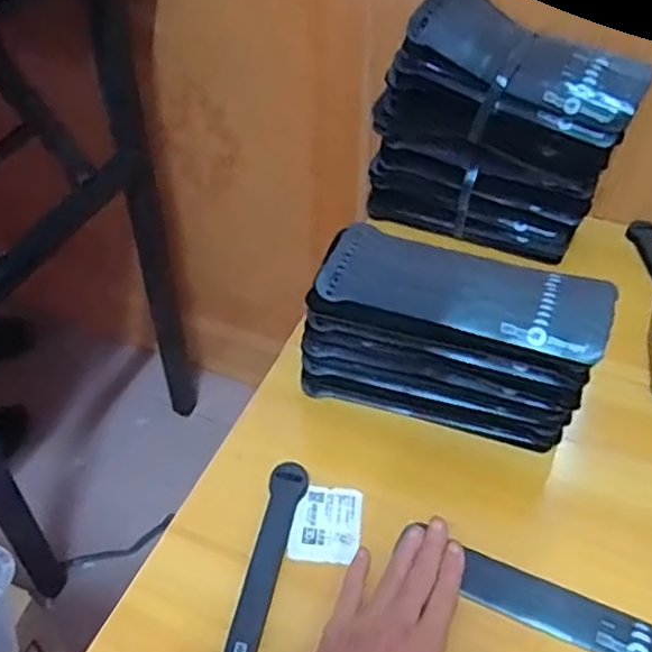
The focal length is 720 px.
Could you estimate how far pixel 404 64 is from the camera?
0.652m

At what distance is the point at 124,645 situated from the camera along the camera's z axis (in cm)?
46.4

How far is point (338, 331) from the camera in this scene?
0.543m

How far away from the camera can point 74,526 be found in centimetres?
111.9

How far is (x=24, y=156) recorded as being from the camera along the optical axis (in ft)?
2.480

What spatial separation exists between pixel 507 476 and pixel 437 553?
11.8 centimetres

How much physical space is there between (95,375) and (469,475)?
905mm

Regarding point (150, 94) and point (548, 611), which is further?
point (150, 94)

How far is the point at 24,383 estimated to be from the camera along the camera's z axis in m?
1.438

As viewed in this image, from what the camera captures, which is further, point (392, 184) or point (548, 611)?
point (392, 184)

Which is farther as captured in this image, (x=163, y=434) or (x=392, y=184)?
(x=163, y=434)

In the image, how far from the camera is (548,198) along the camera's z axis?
2.253 feet

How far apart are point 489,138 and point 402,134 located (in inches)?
3.23

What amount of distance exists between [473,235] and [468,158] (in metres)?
0.080

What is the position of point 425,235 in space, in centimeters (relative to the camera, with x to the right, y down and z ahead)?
(10.3, -9.4, 75.4)

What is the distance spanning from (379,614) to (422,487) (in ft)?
0.412

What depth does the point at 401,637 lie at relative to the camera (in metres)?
0.431

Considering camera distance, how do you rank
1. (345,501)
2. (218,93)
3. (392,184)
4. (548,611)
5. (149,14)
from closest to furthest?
(548,611), (345,501), (392,184), (149,14), (218,93)

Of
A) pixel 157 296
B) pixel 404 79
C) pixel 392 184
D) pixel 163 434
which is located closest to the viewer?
pixel 404 79

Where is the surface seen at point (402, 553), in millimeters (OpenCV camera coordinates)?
(51, 154, 490)

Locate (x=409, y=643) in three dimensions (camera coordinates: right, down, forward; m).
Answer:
(0.049, 0.188, 0.429)

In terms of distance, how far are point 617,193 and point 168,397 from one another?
0.755 m

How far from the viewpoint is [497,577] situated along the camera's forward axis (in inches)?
19.24
